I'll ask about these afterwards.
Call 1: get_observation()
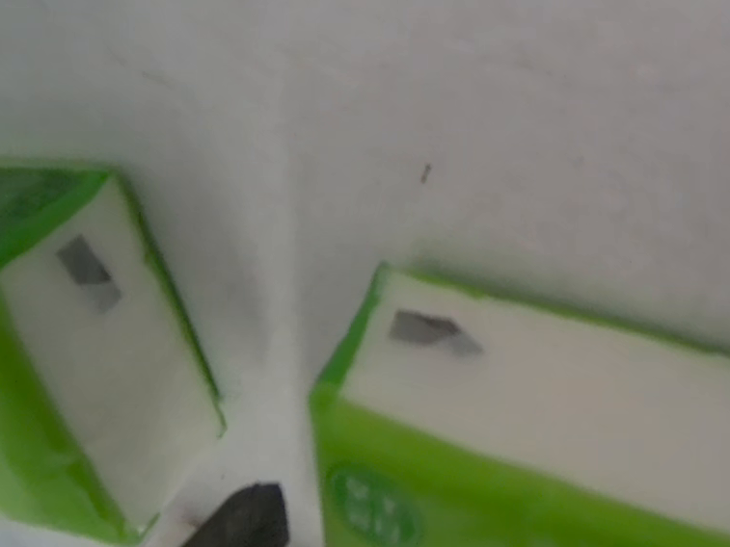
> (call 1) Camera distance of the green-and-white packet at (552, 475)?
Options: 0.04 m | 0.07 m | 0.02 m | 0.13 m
0.07 m
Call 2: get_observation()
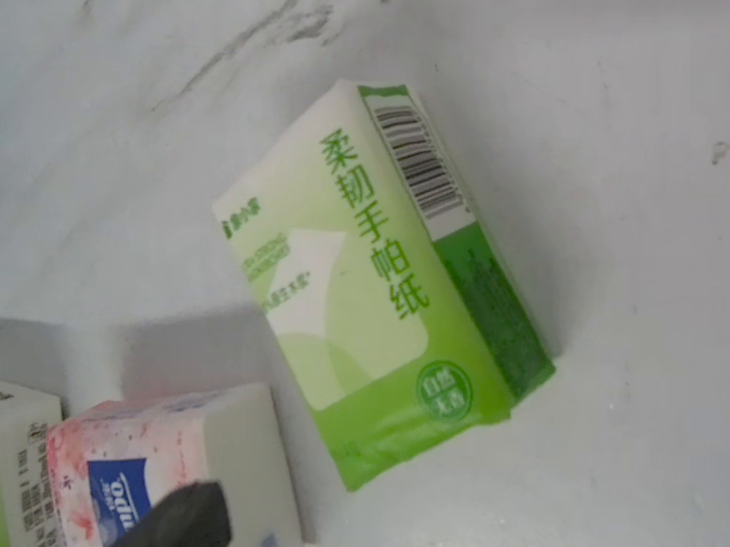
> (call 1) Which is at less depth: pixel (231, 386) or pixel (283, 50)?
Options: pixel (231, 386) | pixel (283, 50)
pixel (283, 50)
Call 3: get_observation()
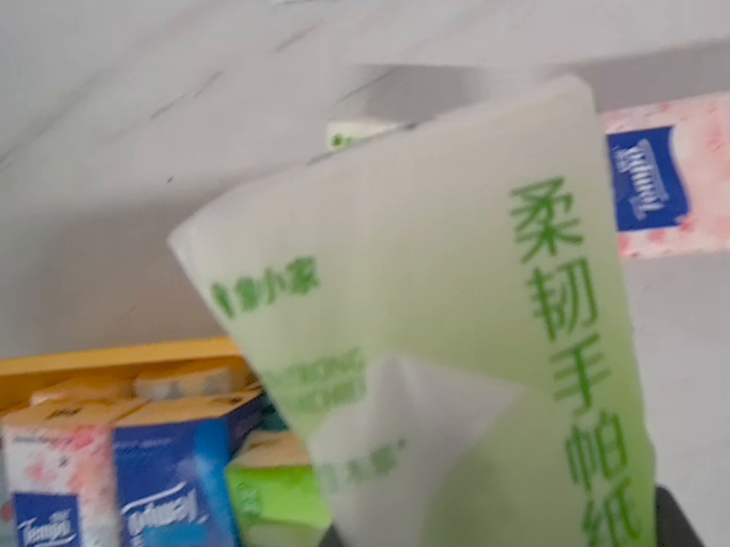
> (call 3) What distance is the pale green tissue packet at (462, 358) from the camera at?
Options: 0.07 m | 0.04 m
0.07 m
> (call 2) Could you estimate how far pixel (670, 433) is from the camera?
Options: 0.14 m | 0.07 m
0.14 m
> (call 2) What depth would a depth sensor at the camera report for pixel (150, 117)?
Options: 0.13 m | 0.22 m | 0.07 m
0.22 m
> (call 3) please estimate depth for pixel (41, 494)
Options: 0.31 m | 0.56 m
0.31 m
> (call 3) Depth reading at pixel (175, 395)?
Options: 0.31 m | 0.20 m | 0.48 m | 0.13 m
0.31 m
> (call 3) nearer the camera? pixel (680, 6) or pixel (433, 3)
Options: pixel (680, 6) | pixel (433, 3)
pixel (680, 6)
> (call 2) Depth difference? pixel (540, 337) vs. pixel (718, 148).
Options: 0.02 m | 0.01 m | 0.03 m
0.03 m
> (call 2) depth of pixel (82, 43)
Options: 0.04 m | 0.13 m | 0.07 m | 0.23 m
0.23 m
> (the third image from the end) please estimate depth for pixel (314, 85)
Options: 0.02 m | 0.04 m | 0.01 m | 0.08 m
0.08 m
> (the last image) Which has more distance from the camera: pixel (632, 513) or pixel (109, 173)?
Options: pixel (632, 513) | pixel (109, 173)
pixel (109, 173)
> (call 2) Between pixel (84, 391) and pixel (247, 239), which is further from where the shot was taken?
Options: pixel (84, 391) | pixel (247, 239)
pixel (84, 391)
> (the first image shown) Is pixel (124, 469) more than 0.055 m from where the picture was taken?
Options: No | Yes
Yes
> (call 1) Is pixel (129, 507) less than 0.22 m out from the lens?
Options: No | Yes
Yes
